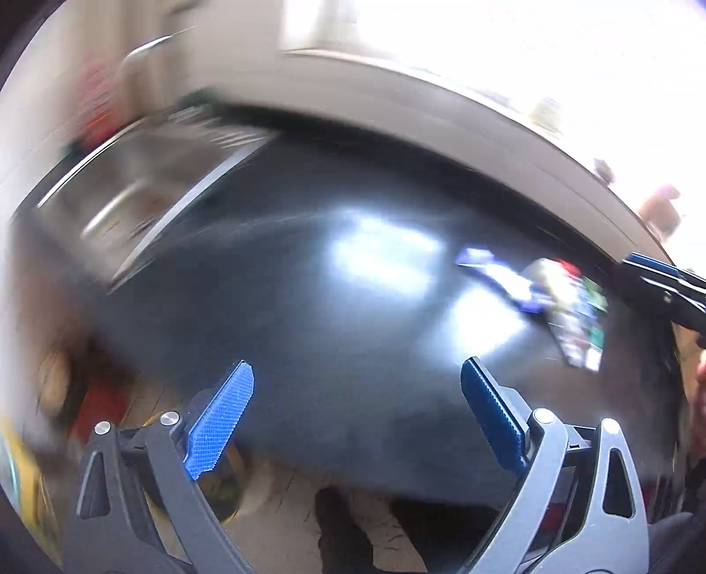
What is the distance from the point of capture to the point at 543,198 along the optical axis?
1.359 ft

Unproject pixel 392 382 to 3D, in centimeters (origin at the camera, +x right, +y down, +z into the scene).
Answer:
(3.9, 9.1, 25.7)

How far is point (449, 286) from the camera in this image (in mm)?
339

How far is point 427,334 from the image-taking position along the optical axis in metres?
0.295

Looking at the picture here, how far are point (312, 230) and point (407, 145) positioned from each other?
0.879 ft

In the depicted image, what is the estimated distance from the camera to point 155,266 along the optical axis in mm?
273

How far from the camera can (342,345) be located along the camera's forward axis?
0.270m

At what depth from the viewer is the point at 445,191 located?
466 mm

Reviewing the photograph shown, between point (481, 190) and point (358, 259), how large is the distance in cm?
31.6

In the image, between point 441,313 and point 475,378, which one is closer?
point 475,378

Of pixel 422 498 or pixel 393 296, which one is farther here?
pixel 393 296

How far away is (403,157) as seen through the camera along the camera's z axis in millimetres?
473

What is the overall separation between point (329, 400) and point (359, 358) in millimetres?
52

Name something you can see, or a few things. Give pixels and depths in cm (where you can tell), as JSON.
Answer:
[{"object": "light floor", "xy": [287, 499], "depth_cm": 17.7}, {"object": "dark countertop", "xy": [309, 287], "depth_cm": 30.0}, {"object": "tap", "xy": [145, 47]}, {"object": "steel sink", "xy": [145, 185]}]

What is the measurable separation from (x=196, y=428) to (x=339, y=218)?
0.336m

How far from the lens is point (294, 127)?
48.7 cm

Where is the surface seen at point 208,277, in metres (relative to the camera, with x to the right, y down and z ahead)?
(-0.167, -0.015, 0.282)

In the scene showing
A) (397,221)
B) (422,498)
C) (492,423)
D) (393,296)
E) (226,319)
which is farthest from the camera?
(397,221)
